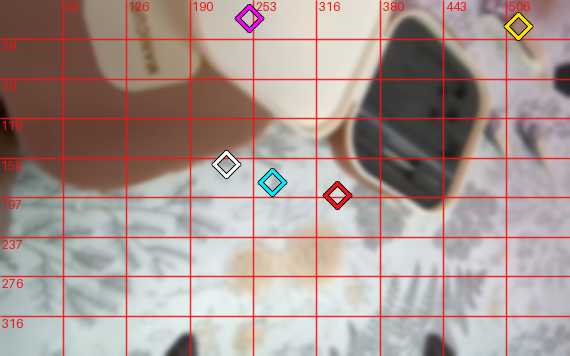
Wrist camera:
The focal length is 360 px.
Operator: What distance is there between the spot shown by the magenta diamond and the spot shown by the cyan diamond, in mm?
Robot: 88
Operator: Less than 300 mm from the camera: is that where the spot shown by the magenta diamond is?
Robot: Yes
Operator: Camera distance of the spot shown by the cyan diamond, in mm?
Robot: 204
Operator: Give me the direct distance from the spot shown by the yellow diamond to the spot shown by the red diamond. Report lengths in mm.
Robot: 189
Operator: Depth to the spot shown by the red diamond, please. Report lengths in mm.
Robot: 222
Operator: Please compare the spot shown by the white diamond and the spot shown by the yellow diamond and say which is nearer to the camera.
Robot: spot shown by the white diamond
